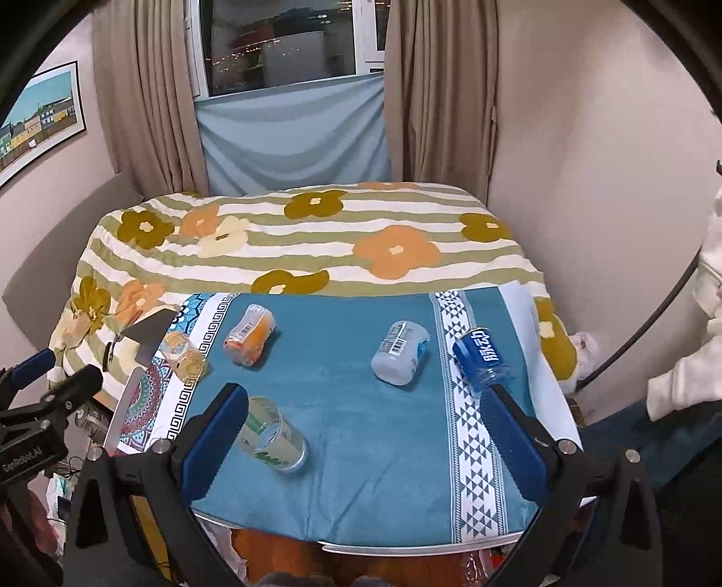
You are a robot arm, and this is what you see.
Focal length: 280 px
Prompt: Compute the depth of point (502, 468) in camera coordinates.
Response: 28.5 centimetres

Prompt: the depth at point (131, 221)?
Response: 93.6 centimetres

Prompt: How far is point (473, 433) from point (131, 221)?
Response: 151.4 centimetres

